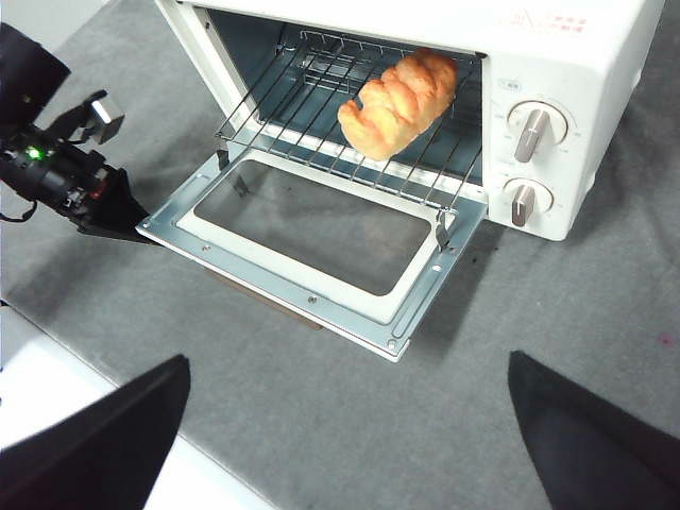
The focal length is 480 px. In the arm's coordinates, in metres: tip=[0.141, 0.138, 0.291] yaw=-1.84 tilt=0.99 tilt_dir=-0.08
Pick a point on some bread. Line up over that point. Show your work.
Bread: at (402, 101)
Where the gripper would land: (456, 504)
Error right in the picture ~ 0.005 m, after correcting for the viewing angle (in raw pixels, the point is left of the landing spot)
Error up in the picture ~ 0.262 m
Picture right, in the arm's axes = (cos(yaw), sin(yaw)) = (cos(-1.84), sin(-1.84)) = (-0.266, -0.964)
Picture up, in the arm's axes = (-sin(yaw), cos(yaw)) = (0.964, -0.266)
Move = error right * picture right + error up * picture up = 0.005 * (-0.266, -0.964) + 0.262 * (0.964, -0.266) = (0.251, -0.075) m
New position = tip + move = (0.141, 0.138) + (0.251, -0.075) = (0.392, 0.063) m
Distance to move = sqrt(0.251**2 + (-0.075)**2) = 0.262 m
Lined up before moving (within 0.02 m)? 0.262 >= 0.02, so no
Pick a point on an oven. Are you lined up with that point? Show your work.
Oven: at (351, 239)
Where the gripper would land: (456, 504)
Error right in the picture ~ -0.073 m
Error up in the picture ~ 0.236 m
Picture right, in the arm's axes = (cos(yaw), sin(yaw)) = (cos(-1.84), sin(-1.84)) = (-0.266, -0.964)
Picture up, in the arm's axes = (-sin(yaw), cos(yaw)) = (0.964, -0.266)
Move = error right * picture right + error up * picture up = -0.073 * (-0.266, -0.964) + 0.236 * (0.964, -0.266) = (0.247, 0.008) m
New position = tip + move = (0.141, 0.138) + (0.247, 0.008) = (0.388, 0.146) m
Distance to move = sqrt(0.247**2 + 0.008**2) = 0.247 m
Lined up (within 0.02 m)? 0.247 >= 0.02, so no
